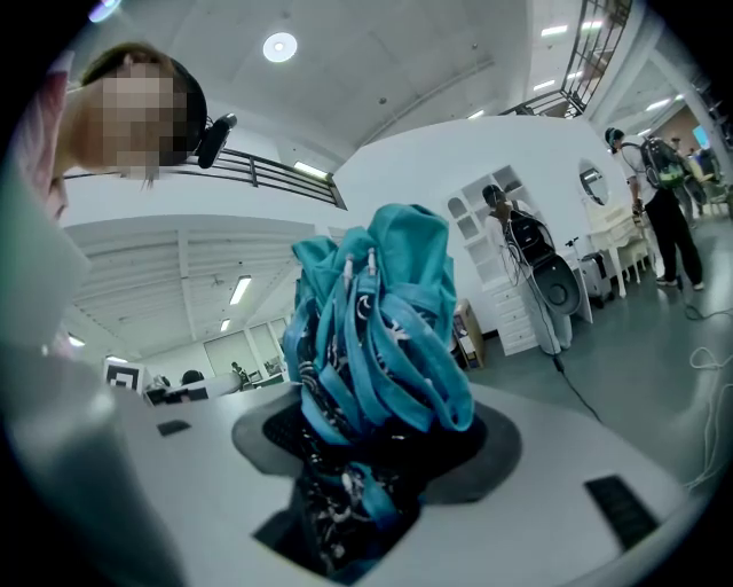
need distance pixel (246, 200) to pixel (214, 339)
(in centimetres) Around 508cm
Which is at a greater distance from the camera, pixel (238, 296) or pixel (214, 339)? Pixel (214, 339)
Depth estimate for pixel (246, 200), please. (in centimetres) Around 142cm
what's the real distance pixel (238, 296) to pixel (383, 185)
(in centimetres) Around 309cm
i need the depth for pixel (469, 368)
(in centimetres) Around 161cm
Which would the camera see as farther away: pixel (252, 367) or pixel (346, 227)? Pixel (252, 367)
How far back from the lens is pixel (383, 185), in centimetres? Around 242cm
